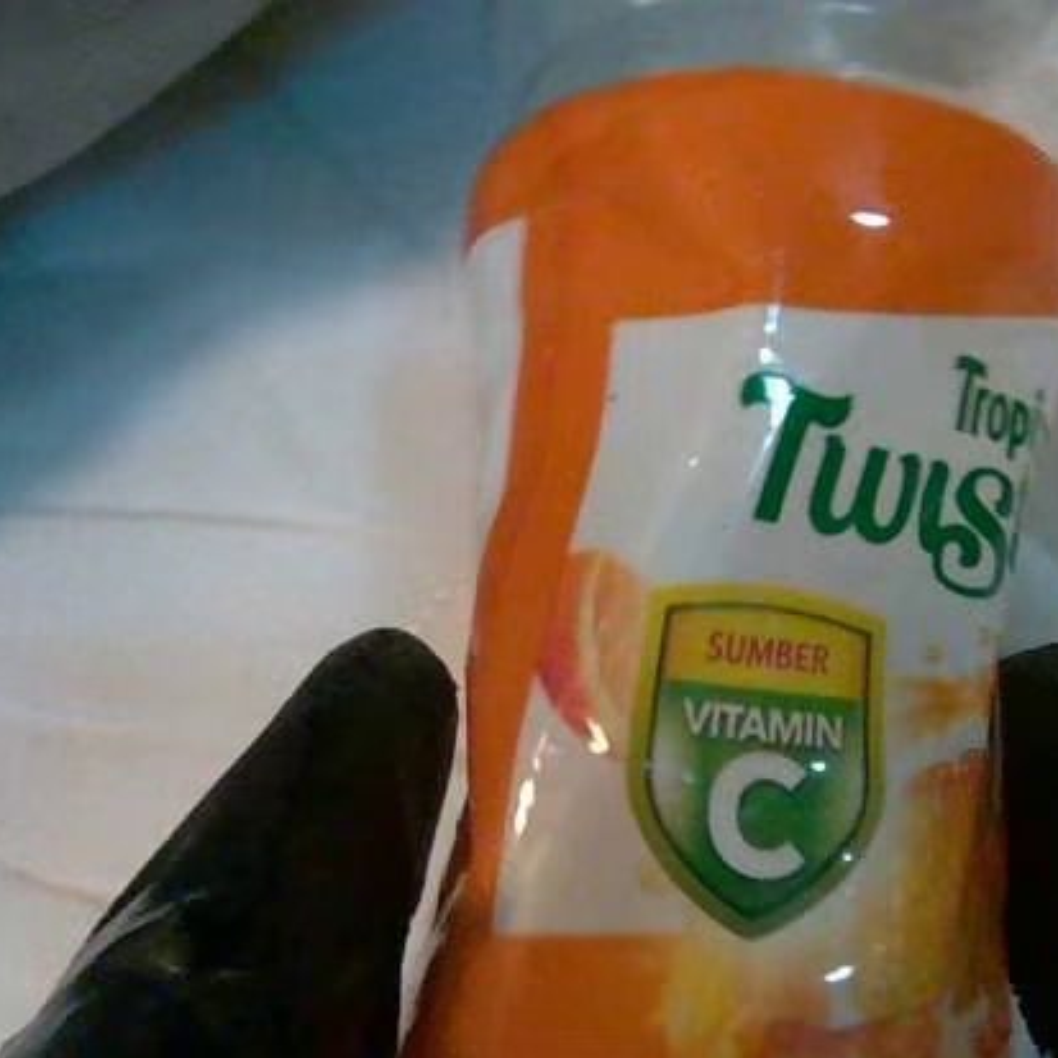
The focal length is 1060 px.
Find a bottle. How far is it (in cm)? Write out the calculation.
Pixel: (780, 280)
Opposite edges: (480, 597), (998, 638)
Size in the image = √((998 − 480)² + (638 − 597)²) = 520 px
Physical size ≈ 4.0 cm
Distance from the camera = focal length × physical size / size in the image = 1060 × 4.0 / 520 = 8.2 cm
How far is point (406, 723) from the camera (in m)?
0.089
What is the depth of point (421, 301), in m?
0.137
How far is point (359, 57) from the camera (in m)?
0.141
